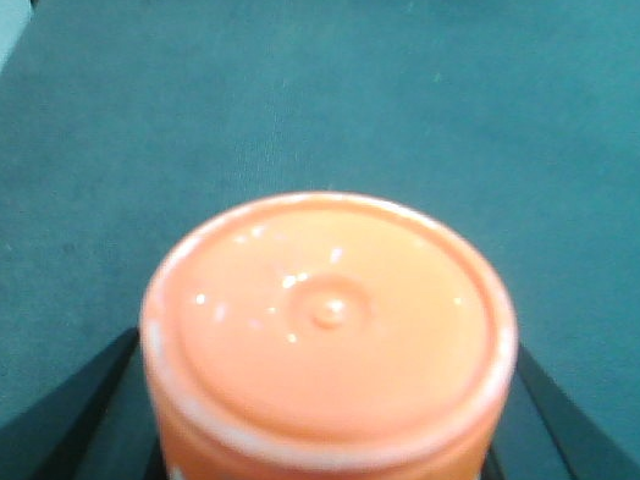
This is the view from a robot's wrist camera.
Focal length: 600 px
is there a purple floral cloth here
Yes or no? no
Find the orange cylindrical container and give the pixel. (330, 325)
